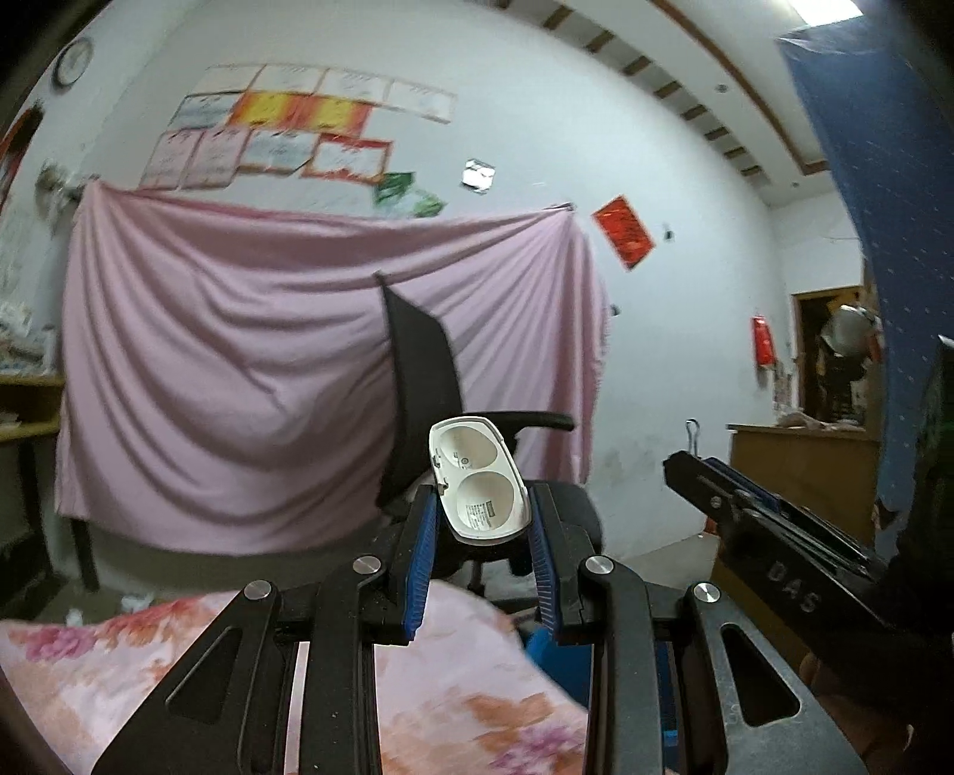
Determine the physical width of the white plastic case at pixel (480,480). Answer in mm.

About 29 mm

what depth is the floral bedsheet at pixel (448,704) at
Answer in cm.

About 18.8 cm

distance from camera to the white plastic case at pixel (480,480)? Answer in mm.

About 124 mm

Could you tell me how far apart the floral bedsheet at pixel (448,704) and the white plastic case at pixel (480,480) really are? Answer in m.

About 0.194 m

